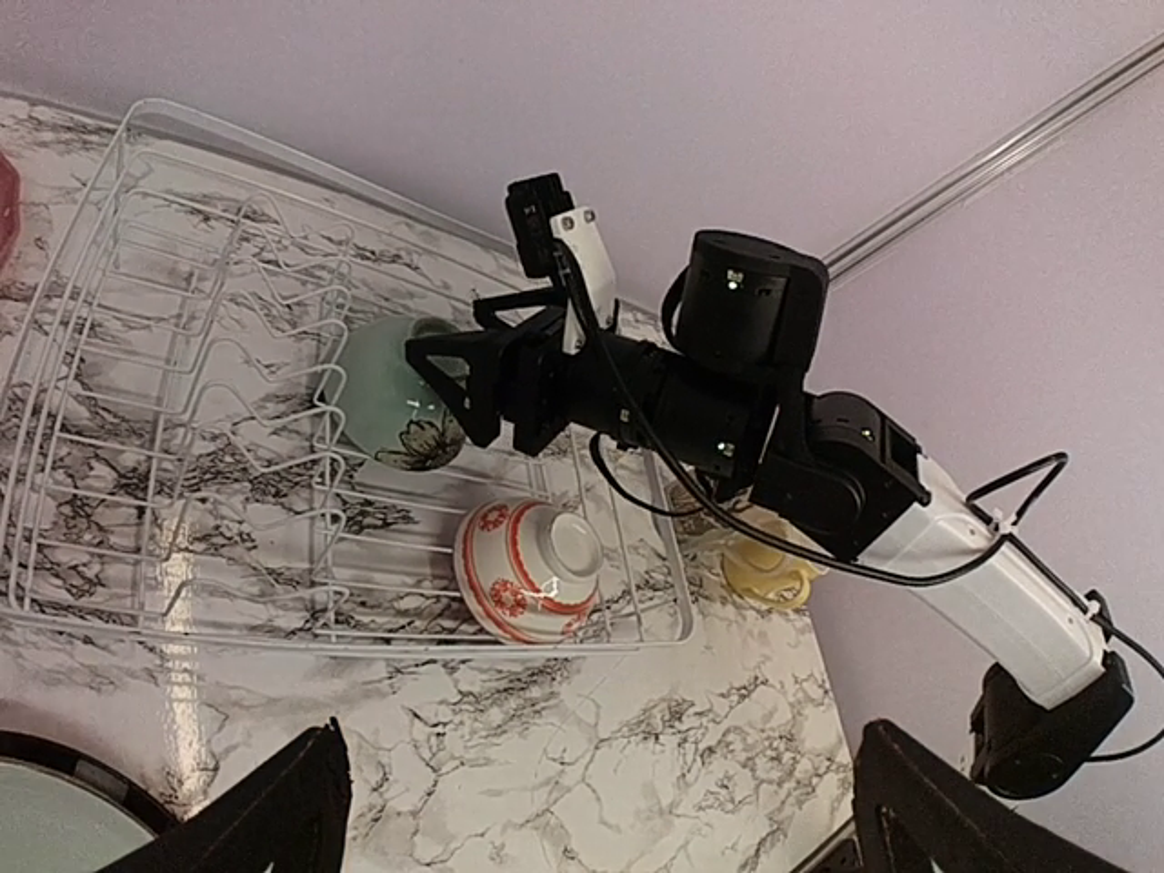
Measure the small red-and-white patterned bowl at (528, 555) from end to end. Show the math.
Physical size ≈ 9.5 cm
Edge pixels: (527, 499), (527, 642)
Size in the image = 642 - 499 = 143 px
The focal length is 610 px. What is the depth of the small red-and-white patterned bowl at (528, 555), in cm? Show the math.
Depth = focal length * physical size / size in the image = 610 * 9.5 / 143 = 40.5 cm
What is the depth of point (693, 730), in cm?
51.3
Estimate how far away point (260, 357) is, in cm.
38.4
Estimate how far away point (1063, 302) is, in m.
0.605
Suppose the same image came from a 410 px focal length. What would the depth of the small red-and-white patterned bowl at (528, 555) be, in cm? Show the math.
Depth = focal length * physical size / size in the image = 410 * 9.5 / 143 = 27.2 cm
